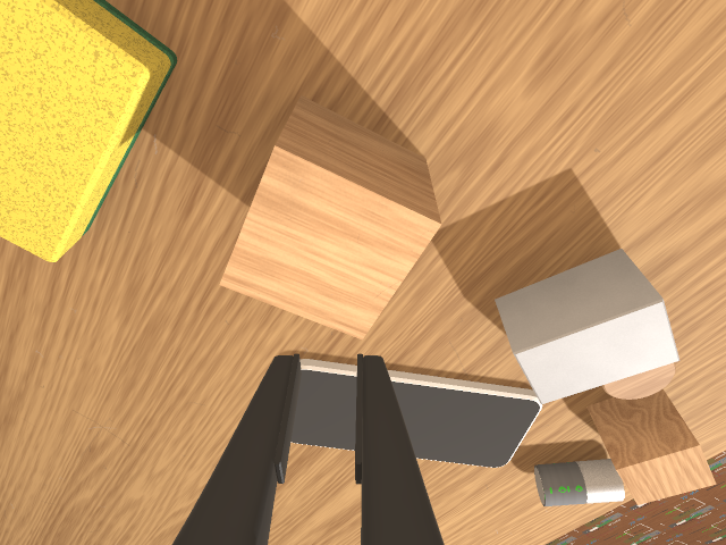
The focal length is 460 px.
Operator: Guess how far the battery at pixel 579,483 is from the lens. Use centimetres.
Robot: 30.0
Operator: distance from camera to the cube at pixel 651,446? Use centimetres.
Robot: 25.0
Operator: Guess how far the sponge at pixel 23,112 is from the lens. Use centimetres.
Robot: 16.0
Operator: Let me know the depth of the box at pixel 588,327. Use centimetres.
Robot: 19.7
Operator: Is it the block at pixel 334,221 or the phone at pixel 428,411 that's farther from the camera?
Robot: phone
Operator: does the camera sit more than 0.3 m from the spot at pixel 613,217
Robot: no
